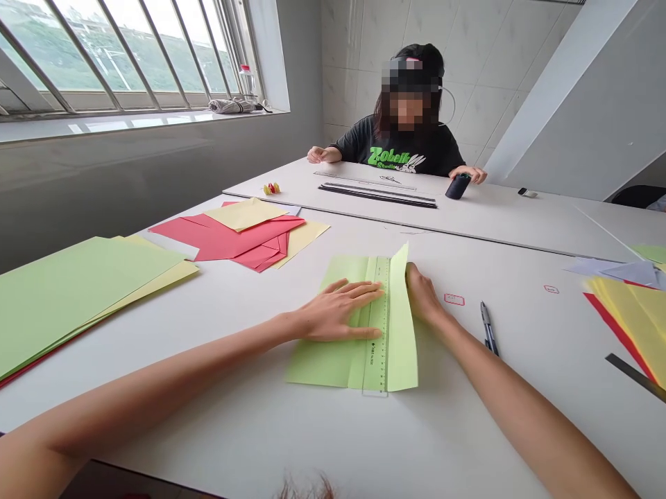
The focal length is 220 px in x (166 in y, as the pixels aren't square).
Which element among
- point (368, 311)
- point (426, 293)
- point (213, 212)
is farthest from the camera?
point (213, 212)

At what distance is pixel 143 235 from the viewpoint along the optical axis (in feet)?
1.77

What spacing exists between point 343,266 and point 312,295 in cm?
9.8

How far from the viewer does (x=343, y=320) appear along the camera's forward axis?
12.44 inches

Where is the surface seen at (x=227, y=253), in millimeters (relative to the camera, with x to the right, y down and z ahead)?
(-207, 11, 488)

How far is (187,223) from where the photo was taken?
581mm

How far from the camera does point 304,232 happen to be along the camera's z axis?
55.3 centimetres

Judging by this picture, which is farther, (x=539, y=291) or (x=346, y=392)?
(x=539, y=291)

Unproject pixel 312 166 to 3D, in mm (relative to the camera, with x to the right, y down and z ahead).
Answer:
(-79, -457, 940)

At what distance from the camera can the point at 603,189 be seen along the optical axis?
75.7 cm

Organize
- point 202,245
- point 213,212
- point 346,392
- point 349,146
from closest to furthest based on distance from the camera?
point 346,392 → point 202,245 → point 213,212 → point 349,146

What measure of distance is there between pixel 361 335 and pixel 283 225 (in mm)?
387

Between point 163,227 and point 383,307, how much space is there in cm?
54.4

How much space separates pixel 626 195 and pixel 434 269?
1.73 m

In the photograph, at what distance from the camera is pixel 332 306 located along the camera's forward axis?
329 millimetres

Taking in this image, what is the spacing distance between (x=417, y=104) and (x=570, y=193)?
872 mm

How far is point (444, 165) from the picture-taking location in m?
0.88

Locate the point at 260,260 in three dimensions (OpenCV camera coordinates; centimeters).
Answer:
(-13.9, 2.9, 46.9)

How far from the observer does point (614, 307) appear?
354mm

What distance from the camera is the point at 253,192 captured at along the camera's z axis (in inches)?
28.18

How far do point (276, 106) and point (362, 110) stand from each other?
0.62 meters

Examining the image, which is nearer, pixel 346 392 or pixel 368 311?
pixel 346 392

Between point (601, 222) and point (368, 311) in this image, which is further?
point (601, 222)
